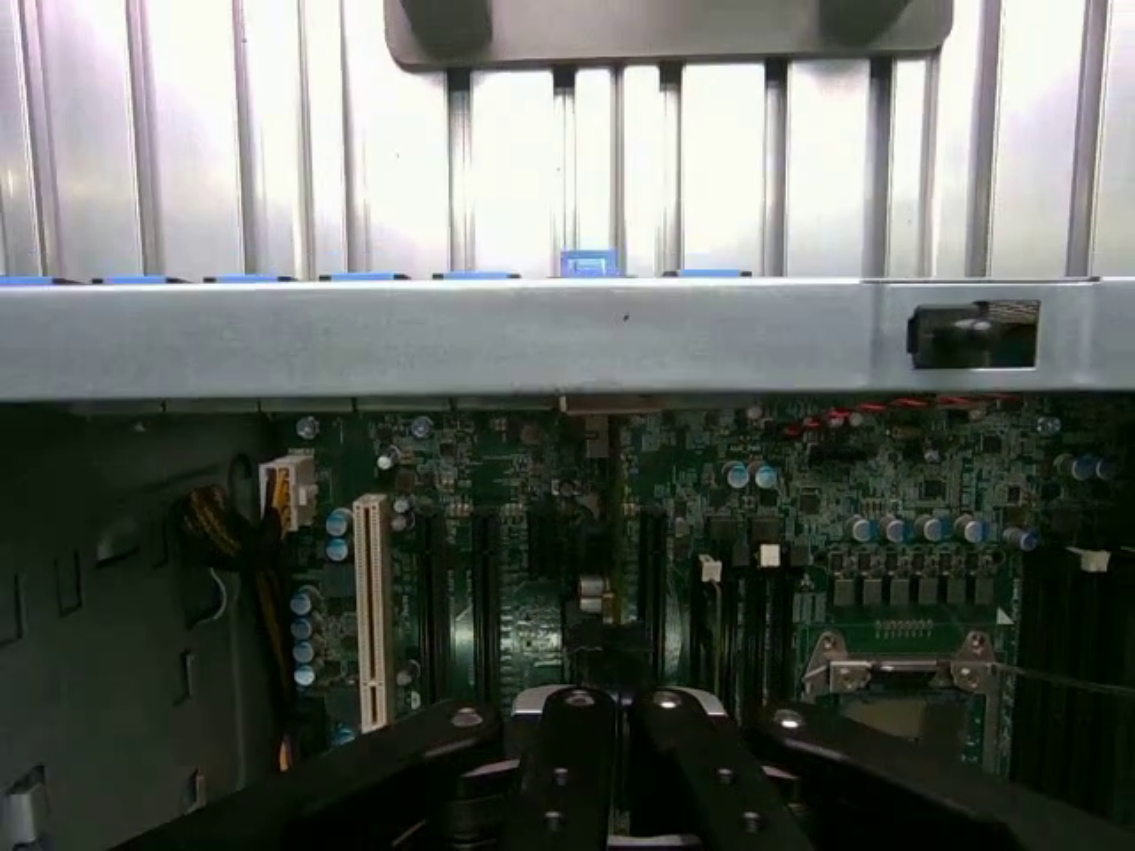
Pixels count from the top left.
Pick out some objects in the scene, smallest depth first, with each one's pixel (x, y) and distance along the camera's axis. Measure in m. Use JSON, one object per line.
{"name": "blue plastic clip", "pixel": [573, 263], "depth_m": 0.141}
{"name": "white connector slot", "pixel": [298, 470], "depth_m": 0.238}
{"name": "white connector slot", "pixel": [371, 513], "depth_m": 0.244}
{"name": "cylindrical capacitor", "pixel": [1080, 468], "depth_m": 0.248}
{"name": "cylindrical capacitor", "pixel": [930, 529], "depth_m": 0.250}
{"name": "cylindrical capacitor", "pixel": [892, 527], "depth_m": 0.250}
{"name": "cylindrical capacitor", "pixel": [859, 529], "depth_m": 0.250}
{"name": "cylindrical capacitor", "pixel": [1022, 539], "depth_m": 0.250}
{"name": "cylindrical capacitor", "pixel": [969, 529], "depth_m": 0.250}
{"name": "cylindrical capacitor", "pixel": [736, 474], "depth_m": 0.251}
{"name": "cylindrical capacitor", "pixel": [339, 522], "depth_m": 0.251}
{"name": "black memory slot", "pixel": [653, 522], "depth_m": 0.251}
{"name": "cylindrical capacitor", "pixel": [337, 550], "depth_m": 0.251}
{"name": "black memory slot", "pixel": [485, 523], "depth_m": 0.253}
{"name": "cylindrical capacitor", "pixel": [304, 601], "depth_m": 0.254}
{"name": "green computer motherboard", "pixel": [861, 557], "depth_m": 0.258}
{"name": "black memory slot", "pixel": [433, 568], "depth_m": 0.258}

